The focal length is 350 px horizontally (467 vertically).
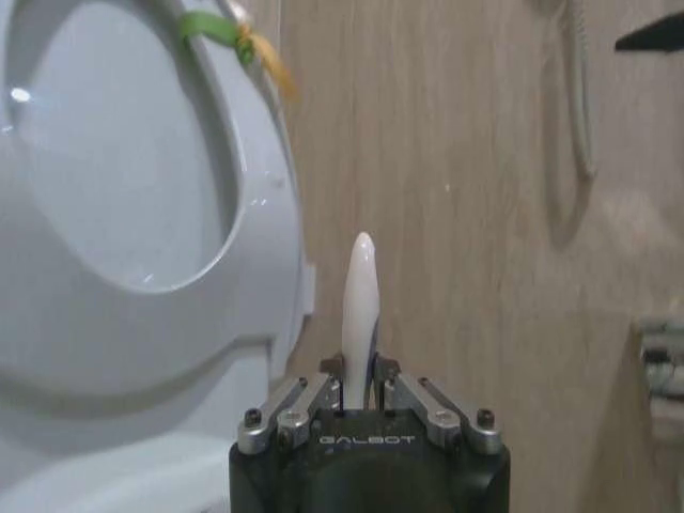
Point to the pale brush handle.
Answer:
(360, 310)

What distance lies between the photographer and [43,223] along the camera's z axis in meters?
0.239

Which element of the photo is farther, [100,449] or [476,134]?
[476,134]

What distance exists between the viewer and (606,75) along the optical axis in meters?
0.525

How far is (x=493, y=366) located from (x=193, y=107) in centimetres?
55.3

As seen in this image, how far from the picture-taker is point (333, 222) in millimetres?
817

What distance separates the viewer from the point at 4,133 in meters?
0.234

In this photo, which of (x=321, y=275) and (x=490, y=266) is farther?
(x=321, y=275)

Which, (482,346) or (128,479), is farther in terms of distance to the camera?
(482,346)

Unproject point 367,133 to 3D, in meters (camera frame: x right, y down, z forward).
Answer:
(0.049, -0.217, 0.781)

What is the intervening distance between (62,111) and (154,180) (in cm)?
8.8

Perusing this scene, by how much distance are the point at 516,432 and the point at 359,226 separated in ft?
1.396

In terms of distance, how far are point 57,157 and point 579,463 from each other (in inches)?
28.15

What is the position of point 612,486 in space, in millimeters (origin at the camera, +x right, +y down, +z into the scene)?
(387, 245, 492)

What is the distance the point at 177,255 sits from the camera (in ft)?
1.214

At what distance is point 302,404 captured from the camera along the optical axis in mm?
138

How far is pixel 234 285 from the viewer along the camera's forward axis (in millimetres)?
370

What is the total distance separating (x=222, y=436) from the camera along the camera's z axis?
14.26 inches
